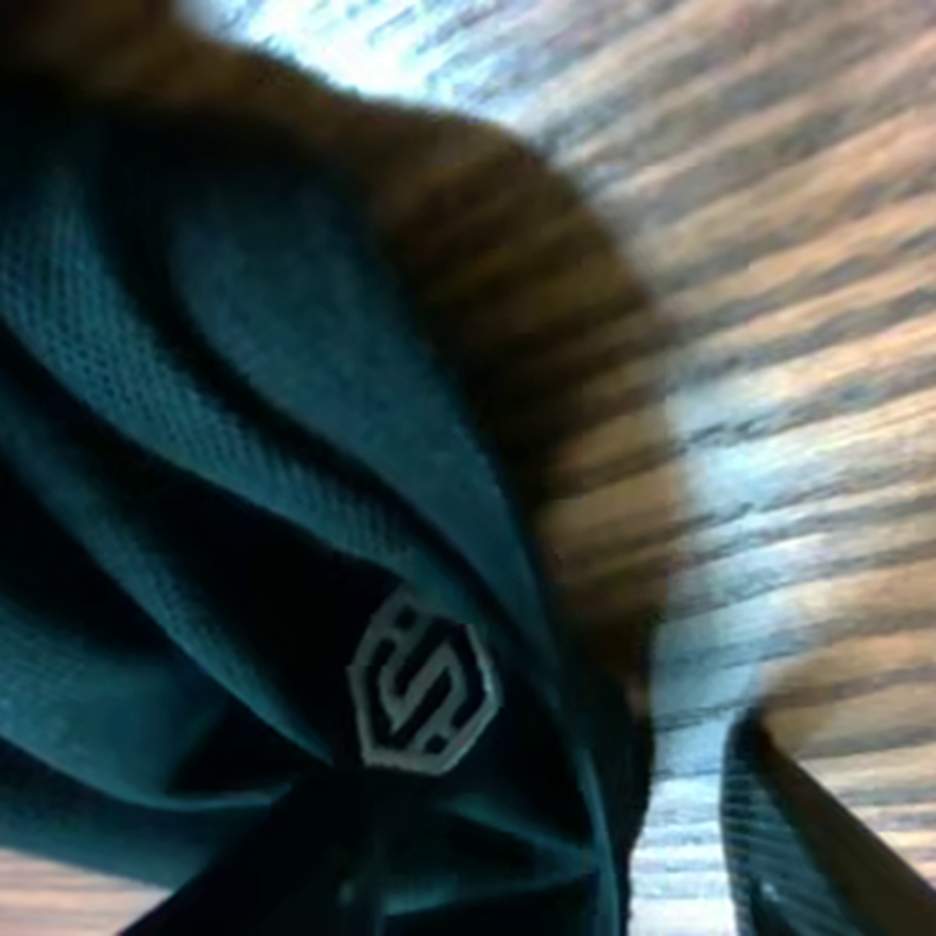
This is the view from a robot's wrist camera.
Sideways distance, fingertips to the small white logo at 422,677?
I'd say 1.5 centimetres left.
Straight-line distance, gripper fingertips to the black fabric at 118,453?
The fingertips are 5.8 centimetres from the black fabric at 118,453.
